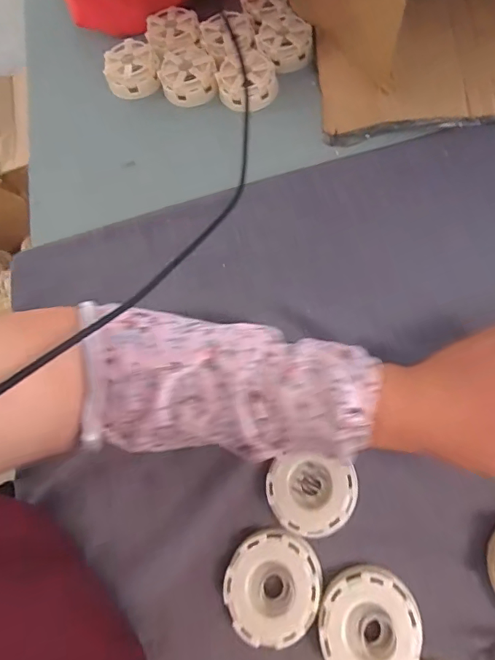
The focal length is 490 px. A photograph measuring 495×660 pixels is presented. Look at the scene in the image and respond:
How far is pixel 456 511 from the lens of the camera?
35.8 cm

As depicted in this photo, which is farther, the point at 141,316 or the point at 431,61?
the point at 431,61

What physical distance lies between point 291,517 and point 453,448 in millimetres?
134

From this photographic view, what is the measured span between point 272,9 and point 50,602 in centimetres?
58.2

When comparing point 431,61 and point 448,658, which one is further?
point 431,61

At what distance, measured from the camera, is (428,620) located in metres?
0.362

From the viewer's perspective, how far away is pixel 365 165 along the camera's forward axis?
453 mm

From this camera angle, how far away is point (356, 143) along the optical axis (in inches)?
18.59

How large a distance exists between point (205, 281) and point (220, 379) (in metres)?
0.140

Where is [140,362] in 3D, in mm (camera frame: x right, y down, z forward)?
(-67, 14, 336)

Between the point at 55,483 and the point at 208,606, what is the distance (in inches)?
5.97

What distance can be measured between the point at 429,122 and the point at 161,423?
37.8 centimetres

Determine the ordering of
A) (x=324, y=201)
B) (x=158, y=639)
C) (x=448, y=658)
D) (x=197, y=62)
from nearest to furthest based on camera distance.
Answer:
(x=448, y=658)
(x=158, y=639)
(x=324, y=201)
(x=197, y=62)

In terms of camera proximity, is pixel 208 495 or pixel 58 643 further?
pixel 208 495

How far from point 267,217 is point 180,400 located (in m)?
0.205

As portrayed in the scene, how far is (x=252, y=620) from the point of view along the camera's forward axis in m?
0.366

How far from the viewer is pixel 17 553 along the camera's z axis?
0.295 metres

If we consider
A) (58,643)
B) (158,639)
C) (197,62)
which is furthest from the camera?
(197,62)

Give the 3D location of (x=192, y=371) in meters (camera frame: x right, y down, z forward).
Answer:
(-0.033, 0.020, 0.333)

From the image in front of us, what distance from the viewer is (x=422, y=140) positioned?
0.450 metres

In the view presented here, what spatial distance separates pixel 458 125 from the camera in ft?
1.458

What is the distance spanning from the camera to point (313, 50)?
0.502 meters

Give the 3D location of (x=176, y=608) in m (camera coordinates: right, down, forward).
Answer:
(-0.046, 0.187, 0.394)
